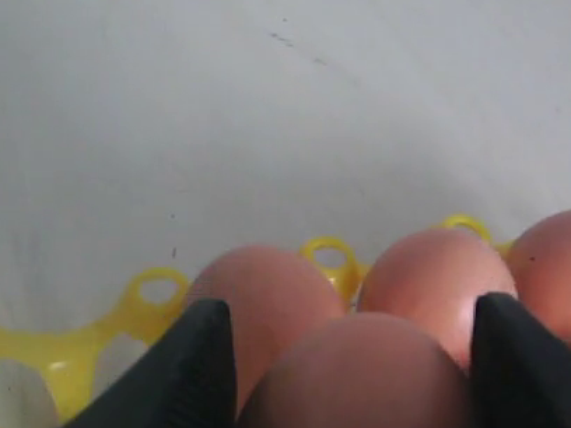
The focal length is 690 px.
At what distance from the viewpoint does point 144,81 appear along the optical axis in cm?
31.4

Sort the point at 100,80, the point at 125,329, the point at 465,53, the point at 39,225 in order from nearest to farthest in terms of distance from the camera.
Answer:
1. the point at 125,329
2. the point at 39,225
3. the point at 100,80
4. the point at 465,53

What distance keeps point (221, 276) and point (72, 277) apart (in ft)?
0.310

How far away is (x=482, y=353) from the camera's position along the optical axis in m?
0.110

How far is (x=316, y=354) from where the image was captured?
105mm

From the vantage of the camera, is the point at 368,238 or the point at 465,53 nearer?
the point at 368,238

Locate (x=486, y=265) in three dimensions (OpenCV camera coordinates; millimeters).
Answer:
(51, 13, 174)

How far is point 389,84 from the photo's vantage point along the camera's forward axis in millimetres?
345

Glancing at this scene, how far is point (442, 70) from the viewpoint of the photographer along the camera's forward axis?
0.362 m

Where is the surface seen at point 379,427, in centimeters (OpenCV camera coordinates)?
(1.3, 2.9, 9.6)

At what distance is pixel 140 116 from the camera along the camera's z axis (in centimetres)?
29.8

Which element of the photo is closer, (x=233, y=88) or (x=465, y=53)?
(x=233, y=88)

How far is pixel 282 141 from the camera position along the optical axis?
0.993 ft

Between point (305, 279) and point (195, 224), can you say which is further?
point (195, 224)

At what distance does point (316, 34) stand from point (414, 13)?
0.237 feet

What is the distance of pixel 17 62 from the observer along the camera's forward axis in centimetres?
30.8

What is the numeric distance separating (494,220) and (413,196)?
0.119 ft

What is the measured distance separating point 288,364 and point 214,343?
0.012 meters

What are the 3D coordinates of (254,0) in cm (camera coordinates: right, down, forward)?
(-1.7, -11.7, 37.4)

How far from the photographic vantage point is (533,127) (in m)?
0.341

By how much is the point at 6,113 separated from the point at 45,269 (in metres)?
0.081

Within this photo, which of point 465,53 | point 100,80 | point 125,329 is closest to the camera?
point 125,329

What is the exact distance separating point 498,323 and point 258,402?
0.038 meters
